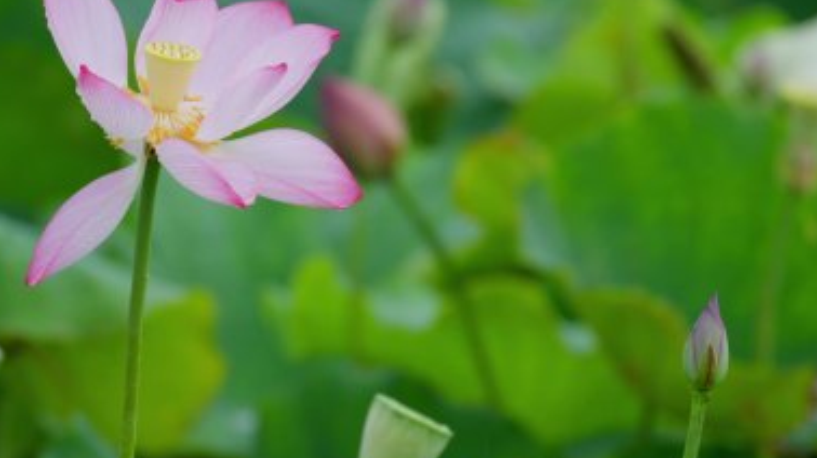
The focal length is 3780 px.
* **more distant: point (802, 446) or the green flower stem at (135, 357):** point (802, 446)
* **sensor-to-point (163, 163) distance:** 269 cm
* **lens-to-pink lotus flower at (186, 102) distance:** 271 cm
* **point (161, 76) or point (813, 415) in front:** point (161, 76)
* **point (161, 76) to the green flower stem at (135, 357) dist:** 20 cm
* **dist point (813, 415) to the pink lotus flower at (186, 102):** 150 cm
